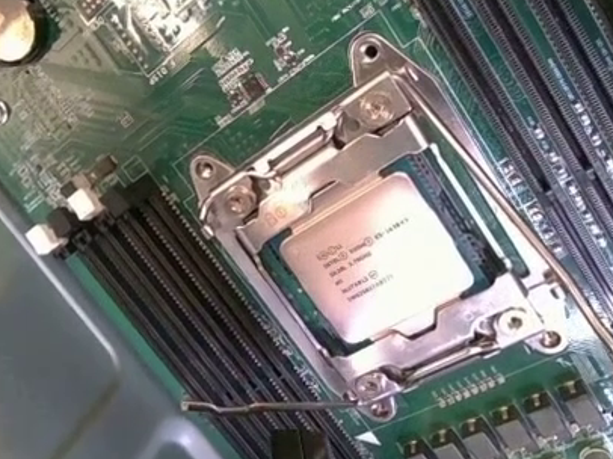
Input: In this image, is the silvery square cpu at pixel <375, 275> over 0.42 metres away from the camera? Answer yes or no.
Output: no
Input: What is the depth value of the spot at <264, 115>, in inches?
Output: approximately 6.6 inches
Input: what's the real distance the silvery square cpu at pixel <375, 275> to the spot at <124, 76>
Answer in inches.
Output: approximately 3.6 inches
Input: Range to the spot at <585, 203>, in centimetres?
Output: approximately 15.8 centimetres
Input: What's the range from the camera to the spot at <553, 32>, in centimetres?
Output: approximately 14.4 centimetres
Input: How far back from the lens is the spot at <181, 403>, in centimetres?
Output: approximately 20.6 centimetres
